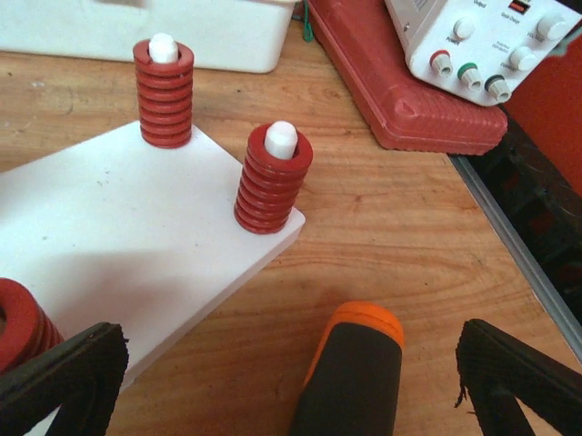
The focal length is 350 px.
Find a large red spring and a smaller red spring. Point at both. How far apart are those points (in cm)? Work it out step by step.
Large red spring: pixel (29, 333), depth: about 8.7 cm
Smaller red spring: pixel (165, 84), depth: about 17.5 cm
Difference in the image plane: about 9.5 cm
Depth difference = 17.5 - 8.7 = 8.8 cm
Distance = sqrt(difference in the image plane^2 + depth difference^2) = sqrt(9.5^2 + 8.8^2) = 12.9 cm
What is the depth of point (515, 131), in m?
0.319
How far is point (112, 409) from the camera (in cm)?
9.0
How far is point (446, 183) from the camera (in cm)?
27.7
